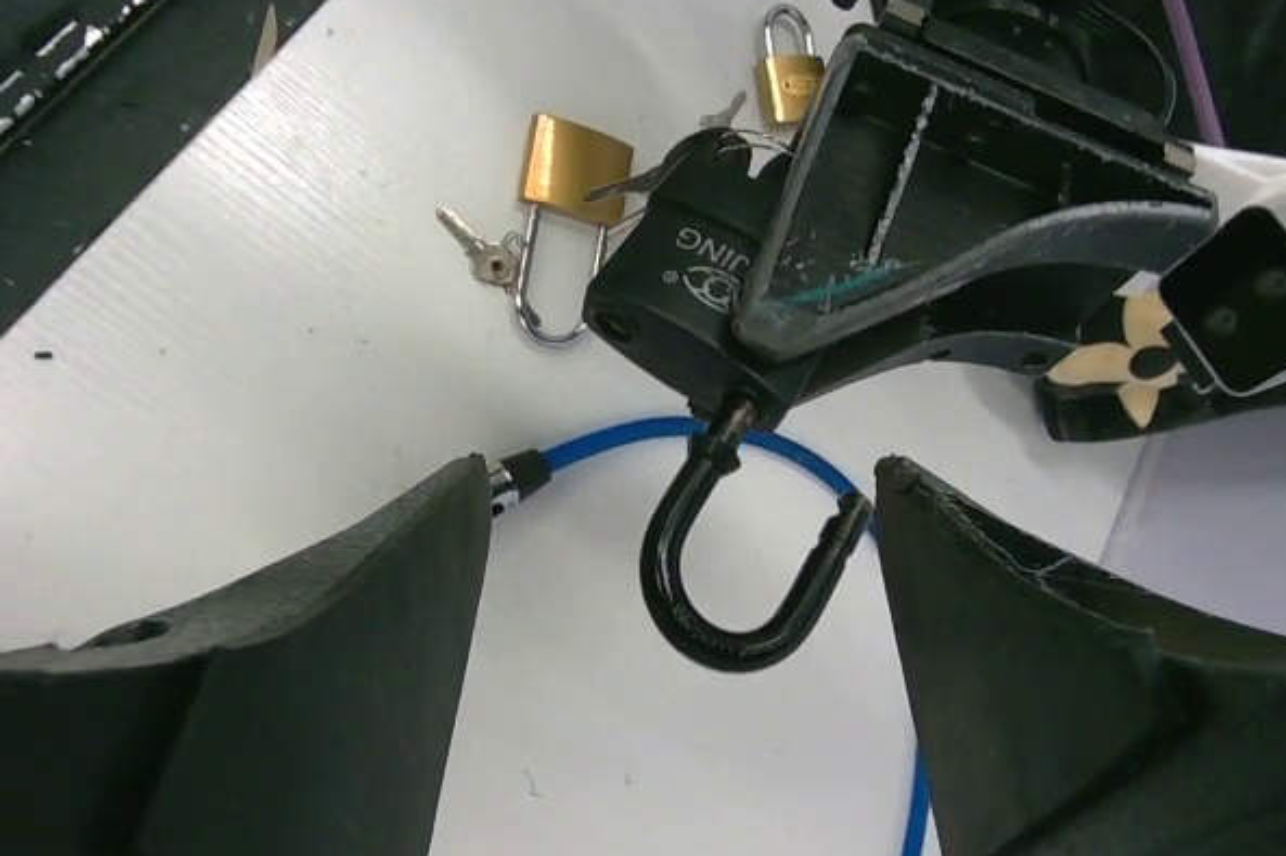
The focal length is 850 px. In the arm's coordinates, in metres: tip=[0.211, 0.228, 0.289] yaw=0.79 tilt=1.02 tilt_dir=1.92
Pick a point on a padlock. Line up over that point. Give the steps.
Padlock: pixel (788, 76)
Where the gripper would land: (326, 410)
Offset right in the image ≈ 0.259 m
Offset up in the image ≈ 0.196 m
Image right, in the arm's axes = (cos(yaw), sin(yaw)) = (cos(0.79), sin(0.79)) = (0.704, 0.710)
Image up, in the arm's axes = (-sin(yaw), cos(yaw)) = (-0.710, 0.704)
Move = offset right × image right + offset up × image up = 0.259 × (0.704, 0.710) + 0.196 × (-0.710, 0.704) = (0.043, 0.322) m
Target = tip + move = (0.211, 0.228) + (0.043, 0.322) = (0.254, 0.550) m
Distance to move = √(0.043² + 0.322²) = 0.325 m
Lined up already (within 0.02 m)? 0.325 ≥ 0.02, so no
